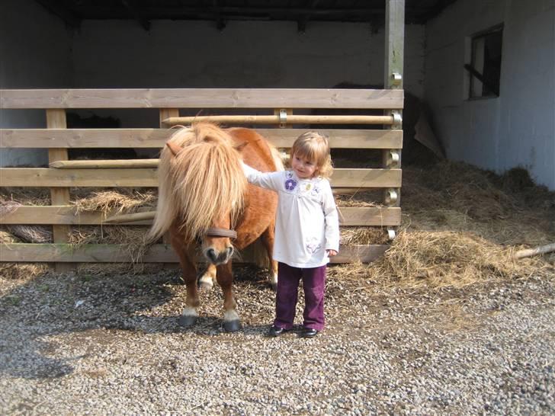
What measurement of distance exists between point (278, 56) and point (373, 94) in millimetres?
5297

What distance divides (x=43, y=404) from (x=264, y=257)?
225 cm

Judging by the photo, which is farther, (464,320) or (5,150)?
(5,150)

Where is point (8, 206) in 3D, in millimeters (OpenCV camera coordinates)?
(-2490, -18, 4230)

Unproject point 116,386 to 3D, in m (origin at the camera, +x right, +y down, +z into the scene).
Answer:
(-0.90, 0.99, 2.54)

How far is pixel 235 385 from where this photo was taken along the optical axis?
2.54 meters

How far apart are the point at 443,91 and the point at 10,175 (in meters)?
6.98

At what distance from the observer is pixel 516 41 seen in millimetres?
5871

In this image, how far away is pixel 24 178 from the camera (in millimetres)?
4199

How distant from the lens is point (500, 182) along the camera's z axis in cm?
589

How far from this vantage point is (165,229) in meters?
2.95

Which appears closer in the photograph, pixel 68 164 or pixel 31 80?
pixel 68 164

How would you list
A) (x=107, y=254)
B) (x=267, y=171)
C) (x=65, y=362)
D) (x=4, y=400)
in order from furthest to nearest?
(x=107, y=254) → (x=267, y=171) → (x=65, y=362) → (x=4, y=400)

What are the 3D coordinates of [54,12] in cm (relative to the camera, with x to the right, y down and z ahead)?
(-378, -331, 773)

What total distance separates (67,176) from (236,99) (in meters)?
1.70

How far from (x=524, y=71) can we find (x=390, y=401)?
4.99 m

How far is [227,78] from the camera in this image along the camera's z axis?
894 centimetres

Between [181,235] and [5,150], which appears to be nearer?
[181,235]

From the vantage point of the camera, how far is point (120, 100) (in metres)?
4.09

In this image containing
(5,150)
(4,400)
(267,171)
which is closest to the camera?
(4,400)

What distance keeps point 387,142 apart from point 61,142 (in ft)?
9.69

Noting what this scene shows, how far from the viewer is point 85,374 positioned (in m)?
2.68

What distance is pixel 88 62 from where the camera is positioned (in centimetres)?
876
